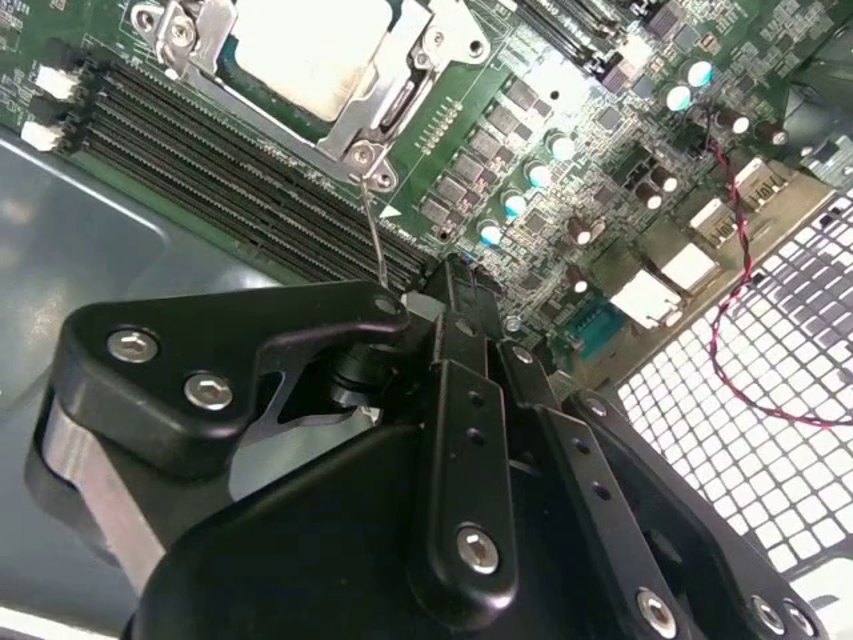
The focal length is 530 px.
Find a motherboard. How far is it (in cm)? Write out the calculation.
Position in the image: (528, 139)
Endpoints: (124, 192), (831, 192)
Span in pixels = 831 − 124 = 707 px
Physical span ≈ 24.9 cm
Depth = focal length × physical span ÷ span in pixels = 530 × 24.9 ÷ 707 = 18.7 cm
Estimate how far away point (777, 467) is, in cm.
14.2
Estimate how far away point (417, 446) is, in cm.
8.5
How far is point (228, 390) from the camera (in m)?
0.072
